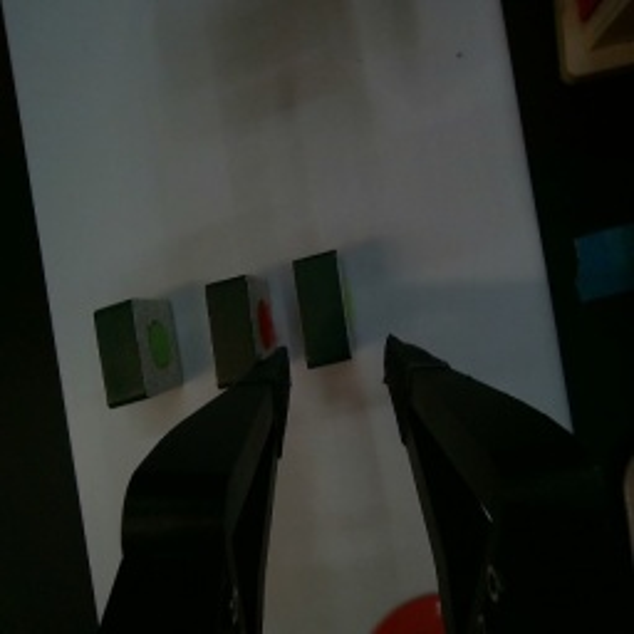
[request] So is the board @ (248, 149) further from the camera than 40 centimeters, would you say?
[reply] No.
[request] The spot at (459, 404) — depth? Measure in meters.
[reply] 0.093 meters.
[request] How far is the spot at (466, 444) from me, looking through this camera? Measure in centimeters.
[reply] 8.3 centimeters.
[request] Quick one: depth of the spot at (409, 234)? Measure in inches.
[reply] 7.8 inches.
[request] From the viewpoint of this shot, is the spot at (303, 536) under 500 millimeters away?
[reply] Yes.
